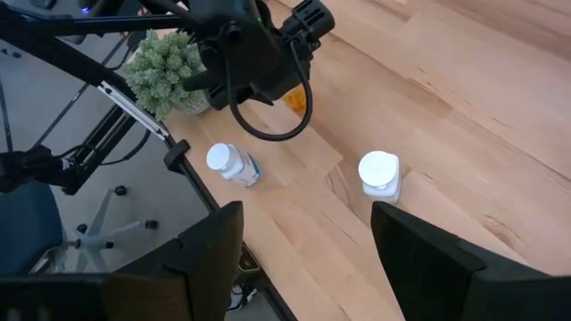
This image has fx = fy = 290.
Would the gripper have to move left or right to meet the plant at pixel (167, 61)?
=> left
Would the gripper have to move left or right to meet the white-capped bottle at pixel (228, 160)?
=> left
How far does the TCP still need to travel forward to reach the level of the white-capped bottle at pixel (228, 160) (metres)? Leave out the unit.
=> 0.277
